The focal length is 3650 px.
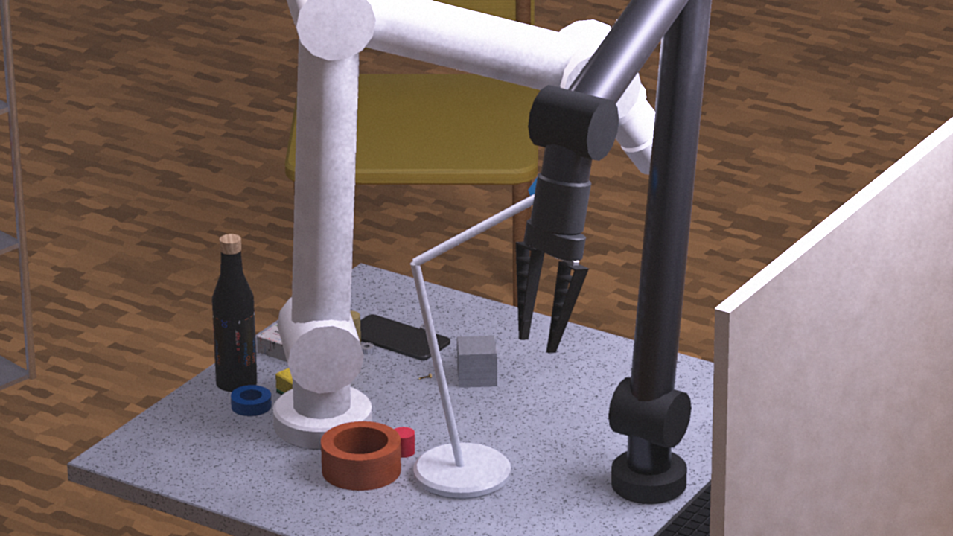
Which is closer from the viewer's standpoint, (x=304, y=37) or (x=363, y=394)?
(x=304, y=37)

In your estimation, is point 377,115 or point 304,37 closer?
point 304,37

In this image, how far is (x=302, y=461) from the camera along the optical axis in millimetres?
5058

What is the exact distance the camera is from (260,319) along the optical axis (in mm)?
6807

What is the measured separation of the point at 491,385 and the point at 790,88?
2.629 metres

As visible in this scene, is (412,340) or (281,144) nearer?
(412,340)

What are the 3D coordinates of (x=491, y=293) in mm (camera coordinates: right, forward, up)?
(29, 6893, -49)

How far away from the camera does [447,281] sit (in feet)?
22.767

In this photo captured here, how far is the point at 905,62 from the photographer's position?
25.752 ft

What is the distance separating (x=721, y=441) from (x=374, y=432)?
780 millimetres

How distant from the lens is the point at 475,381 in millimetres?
5239

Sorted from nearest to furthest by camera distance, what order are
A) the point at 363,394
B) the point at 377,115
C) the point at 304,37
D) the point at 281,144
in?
the point at 304,37, the point at 363,394, the point at 377,115, the point at 281,144

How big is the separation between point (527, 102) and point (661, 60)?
1.803 m

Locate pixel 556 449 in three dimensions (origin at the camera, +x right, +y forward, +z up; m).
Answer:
(0.111, 5.081, -0.252)

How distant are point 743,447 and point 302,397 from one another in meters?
0.863

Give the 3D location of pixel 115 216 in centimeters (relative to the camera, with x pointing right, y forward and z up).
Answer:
(-71.4, 720.8, 10.2)

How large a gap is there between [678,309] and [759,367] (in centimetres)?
45.3

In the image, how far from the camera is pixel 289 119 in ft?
24.978

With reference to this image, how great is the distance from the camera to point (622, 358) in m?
5.318

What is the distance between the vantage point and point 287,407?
201.70 inches

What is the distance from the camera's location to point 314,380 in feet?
16.545

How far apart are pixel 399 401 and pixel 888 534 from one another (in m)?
0.748

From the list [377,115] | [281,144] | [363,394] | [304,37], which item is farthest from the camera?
[281,144]
